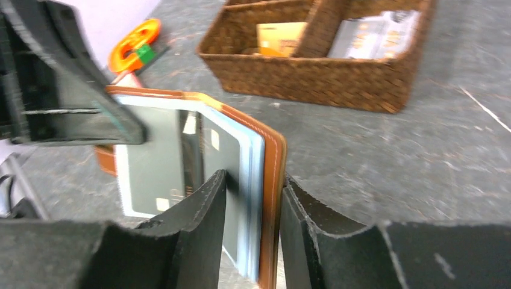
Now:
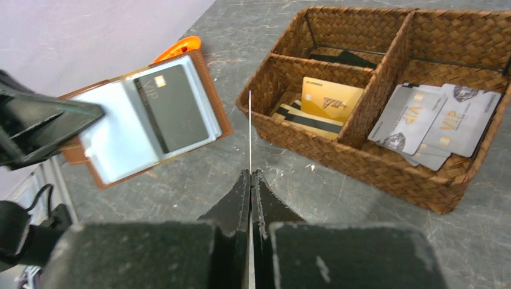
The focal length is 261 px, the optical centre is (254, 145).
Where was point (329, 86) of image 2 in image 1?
[283, 27]
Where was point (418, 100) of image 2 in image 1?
[363, 29]
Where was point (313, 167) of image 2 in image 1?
[277, 104]
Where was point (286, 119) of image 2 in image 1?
hidden
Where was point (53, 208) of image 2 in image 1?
[15, 204]
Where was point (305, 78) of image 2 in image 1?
[259, 25]
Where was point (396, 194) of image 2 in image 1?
[354, 104]
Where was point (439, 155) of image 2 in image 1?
hidden
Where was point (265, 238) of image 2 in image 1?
on the gripper
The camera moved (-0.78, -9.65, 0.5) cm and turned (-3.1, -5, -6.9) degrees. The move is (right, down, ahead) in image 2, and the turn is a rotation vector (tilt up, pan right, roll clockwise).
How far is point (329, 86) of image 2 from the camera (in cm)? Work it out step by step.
Same point in image 1: (283, 27)
Lens distortion: small
With the camera's turn undone = (283, 27) rotated by (3.1, 5, 6.9) degrees = (323, 13)
Disparity in y = 13 − 86 = -73 px
Pixels from centre = 13 − 145 = -132 px
Depth = (focal length × move down − pixels from centre × move ahead) / disparity = (261 × (-9.65) − (-132) × 0.5) / (-73) = (-2518.65 − (-66)) / (-73) = -2452.65 / (-73) = 33.6 cm
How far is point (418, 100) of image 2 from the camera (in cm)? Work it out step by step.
Same point in image 1: (363, 29)
Lens distortion: small
With the camera's turn undone = (363, 29) rotated by (3.1, 5, 6.9) degrees = (409, 23)
Disparity in y = 23 − 100 = -77 px
Pixels from centre = 23 − 145 = -122 px
Depth = (focal length × move down − pixels from centre × move ahead) / disparity = (261 × (-9.65) − (-122) × 0.5) / (-77) = (-2518.65 − (-61)) / (-77) = -2457.65 / (-77) = 31.9 cm
